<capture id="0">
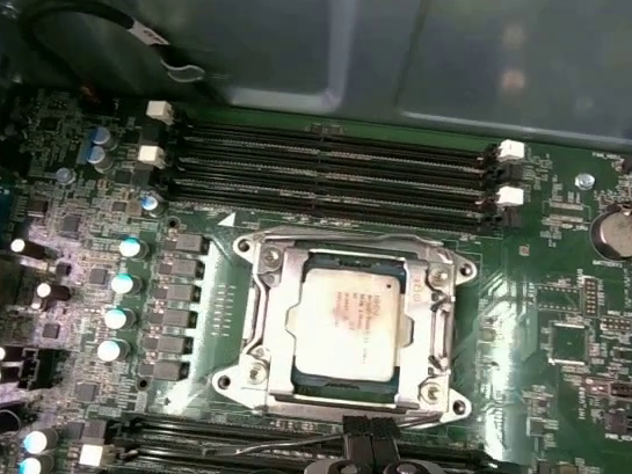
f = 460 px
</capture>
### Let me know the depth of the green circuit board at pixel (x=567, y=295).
About 190 mm.

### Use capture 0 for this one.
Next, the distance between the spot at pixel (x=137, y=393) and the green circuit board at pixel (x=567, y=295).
About 182 mm.

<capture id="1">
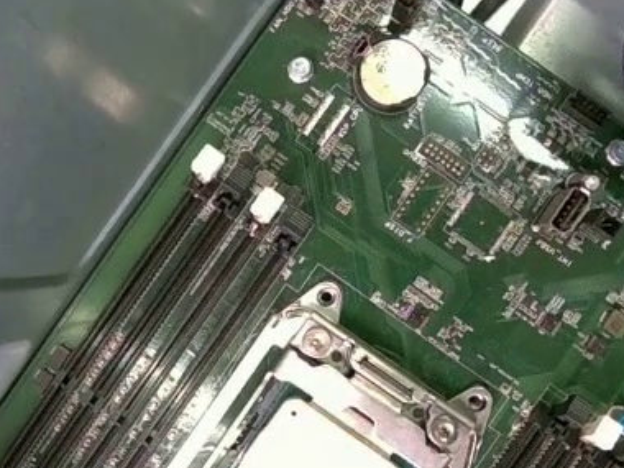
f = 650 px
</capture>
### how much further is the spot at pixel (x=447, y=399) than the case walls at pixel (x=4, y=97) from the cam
About 91 mm.

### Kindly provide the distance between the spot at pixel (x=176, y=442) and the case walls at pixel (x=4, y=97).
About 124 mm.

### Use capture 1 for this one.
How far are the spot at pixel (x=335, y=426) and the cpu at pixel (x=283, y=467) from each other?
About 19 mm.

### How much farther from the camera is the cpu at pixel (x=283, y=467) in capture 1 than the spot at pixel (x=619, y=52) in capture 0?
43 mm.

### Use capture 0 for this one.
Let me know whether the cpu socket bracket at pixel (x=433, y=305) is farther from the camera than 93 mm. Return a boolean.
True

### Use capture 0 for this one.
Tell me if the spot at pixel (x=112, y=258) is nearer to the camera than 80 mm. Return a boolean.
False

